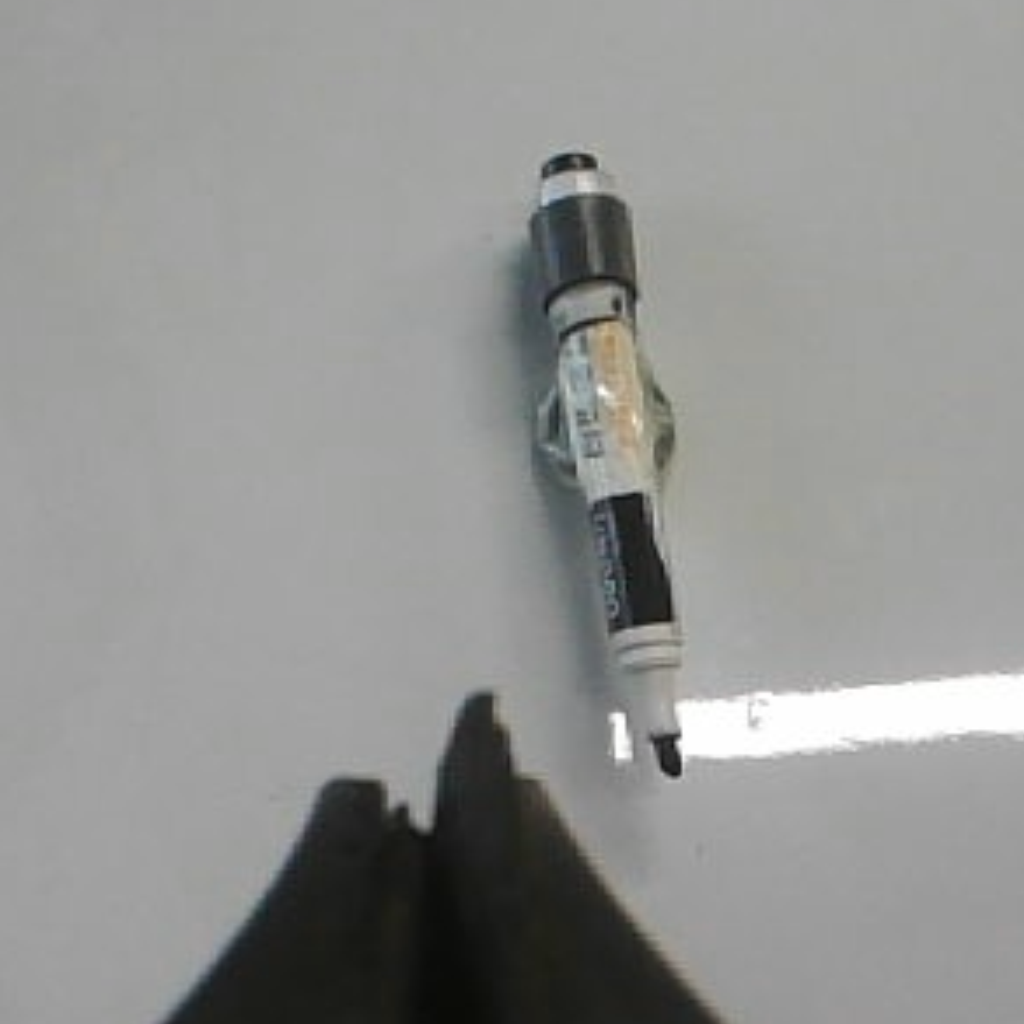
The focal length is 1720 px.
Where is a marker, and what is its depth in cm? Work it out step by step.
Pixel: (581, 228)
Endpoints: (566, 154), (675, 774)
Apparent size = sqrt((675 - 566)^2 + (774 - 154)^2) = 630 px
Actual size ≈ 13.1 cm
Depth = focal length * actual size / apparent size = 1720 * 13.1 / 630 = 35.8 cm
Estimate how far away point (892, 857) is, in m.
0.358
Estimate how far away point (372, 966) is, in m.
0.089
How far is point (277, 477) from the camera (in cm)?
37.6
